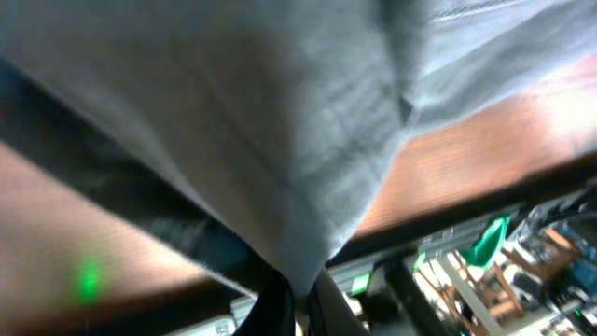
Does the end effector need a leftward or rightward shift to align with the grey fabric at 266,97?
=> left
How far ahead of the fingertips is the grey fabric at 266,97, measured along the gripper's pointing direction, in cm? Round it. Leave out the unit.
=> 7
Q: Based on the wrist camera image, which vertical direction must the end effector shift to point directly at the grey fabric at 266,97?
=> up
